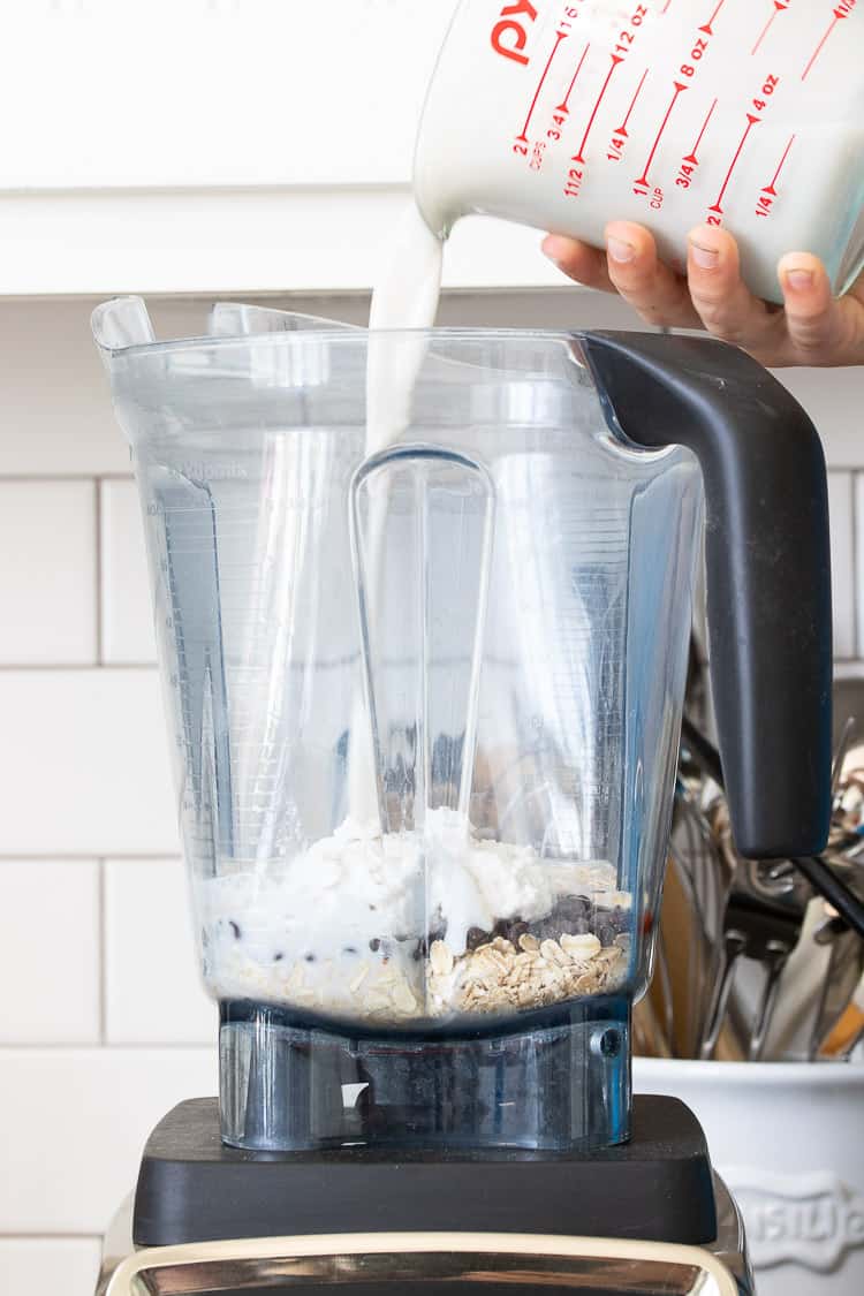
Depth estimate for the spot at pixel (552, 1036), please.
Close to 0.68 m.
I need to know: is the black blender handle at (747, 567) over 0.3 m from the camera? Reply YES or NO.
YES.
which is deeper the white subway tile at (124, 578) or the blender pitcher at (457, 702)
The white subway tile is farther.
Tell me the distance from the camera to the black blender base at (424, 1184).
About 0.66 m.
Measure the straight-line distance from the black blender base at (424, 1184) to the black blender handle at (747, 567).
Approximately 0.19 m.
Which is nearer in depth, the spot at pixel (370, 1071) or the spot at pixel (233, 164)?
The spot at pixel (370, 1071) is in front.
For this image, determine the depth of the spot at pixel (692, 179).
Close to 0.74 m.
